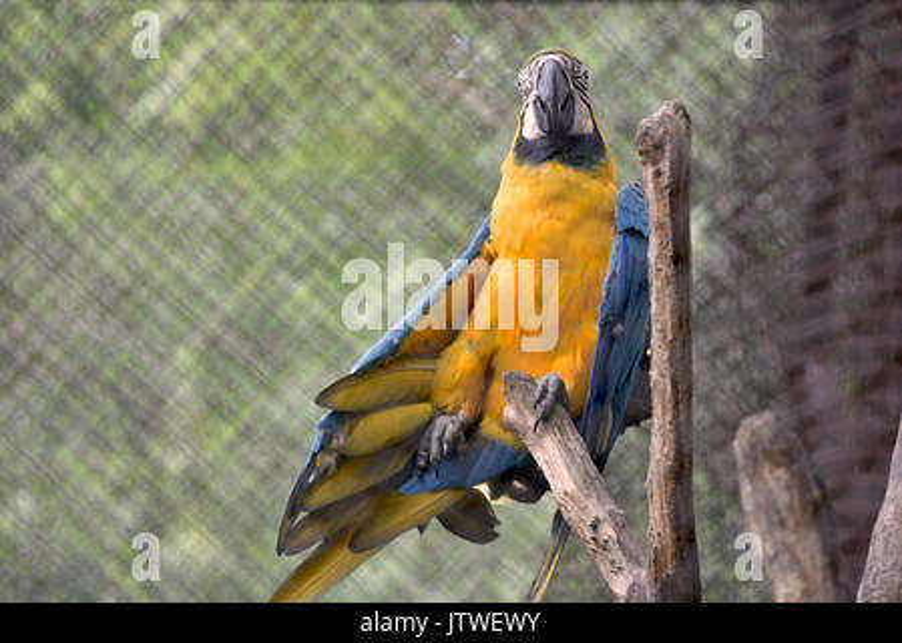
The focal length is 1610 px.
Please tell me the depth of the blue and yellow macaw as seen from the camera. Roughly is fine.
Approx. 128 centimetres
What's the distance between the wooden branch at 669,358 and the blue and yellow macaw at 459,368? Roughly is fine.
Approx. 28 centimetres
